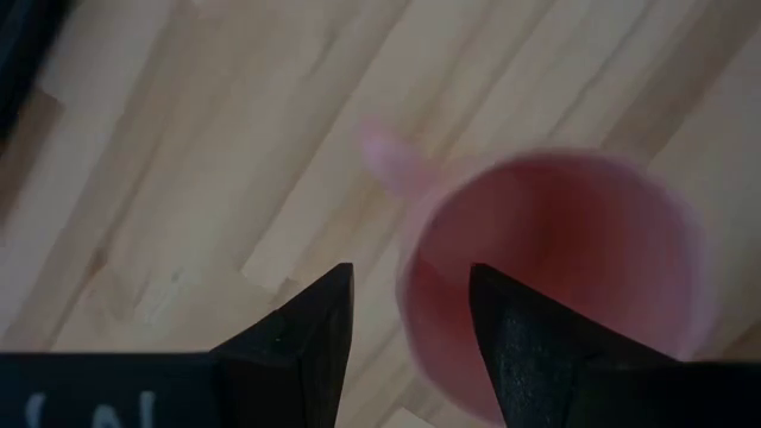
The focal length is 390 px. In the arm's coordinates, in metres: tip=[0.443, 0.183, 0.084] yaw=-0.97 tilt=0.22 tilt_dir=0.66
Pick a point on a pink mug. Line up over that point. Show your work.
Pink mug: pixel (555, 214)
Going straight down, the gripper lands at: (405, 230)
Gap right in the image ≈ 0.077 m
Gap up in the image ≈ 0.009 m
Image right, in the arm's axes = (cos(yaw), sin(yaw)) = (cos(-0.97), sin(-0.97)) = (0.565, -0.825)
Image up, in the arm's axes = (-sin(yaw), cos(yaw)) = (0.825, 0.565)
Move = gap right · image right + gap up · image up = 0.077 · (0.565, -0.825) + 0.009 · (0.825, 0.565) = (0.051, -0.058) m
Goal = tip + move = (0.443, 0.183) + (0.051, -0.058) = (0.494, 0.125) m
Distance to move = √(0.051² + (-0.058)²) = 0.077 m
Already lined up (within 0.02 m)? 0.077 ≥ 0.02, so no
